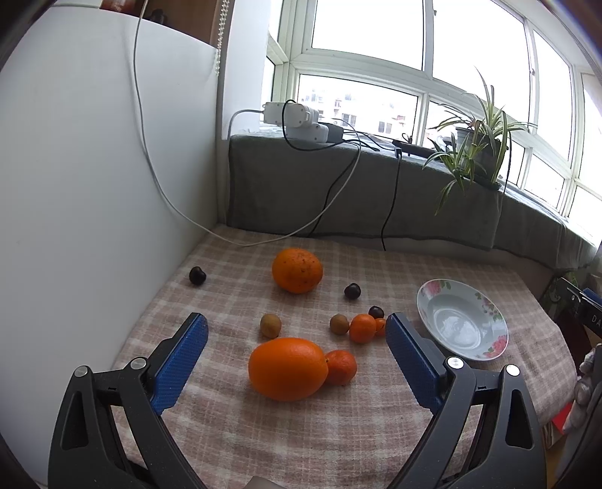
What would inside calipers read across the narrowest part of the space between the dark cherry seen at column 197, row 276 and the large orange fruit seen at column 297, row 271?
4.2 inches
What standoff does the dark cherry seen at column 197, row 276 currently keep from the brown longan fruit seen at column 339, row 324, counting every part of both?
7.7 inches
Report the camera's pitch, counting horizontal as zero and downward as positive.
30 deg
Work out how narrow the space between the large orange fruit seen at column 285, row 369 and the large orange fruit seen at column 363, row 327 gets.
3.0 inches
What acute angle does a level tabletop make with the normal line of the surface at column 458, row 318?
87 deg
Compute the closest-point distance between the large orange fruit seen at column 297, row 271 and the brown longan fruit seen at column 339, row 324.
2.2 inches
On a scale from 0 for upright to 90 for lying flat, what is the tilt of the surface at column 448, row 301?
65 deg
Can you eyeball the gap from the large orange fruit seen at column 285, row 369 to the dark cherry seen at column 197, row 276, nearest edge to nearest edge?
6.9 inches
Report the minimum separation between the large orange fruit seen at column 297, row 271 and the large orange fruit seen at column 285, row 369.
4.8 inches
